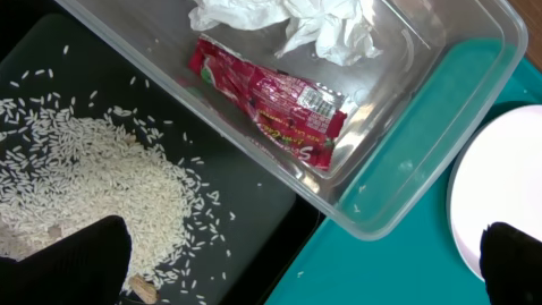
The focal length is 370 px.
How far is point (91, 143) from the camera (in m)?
0.29
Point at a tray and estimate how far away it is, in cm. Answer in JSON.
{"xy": [403, 271], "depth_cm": 35.5}
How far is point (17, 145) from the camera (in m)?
0.28
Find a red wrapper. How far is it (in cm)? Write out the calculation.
Location: (289, 106)
Endpoints: (190, 62), (337, 136)
Size in the image = √((337 - 190)² + (136 - 62)²) = 165 px
Actual size ≈ 13.1 cm
Distance = focal length × actual size / size in the image = 370 × 13.1 / 165 = 29.4 cm
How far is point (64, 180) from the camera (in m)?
0.28
